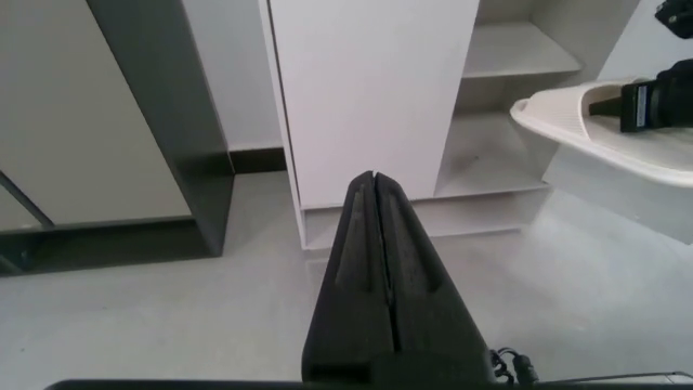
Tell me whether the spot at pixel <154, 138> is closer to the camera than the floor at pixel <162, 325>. yep
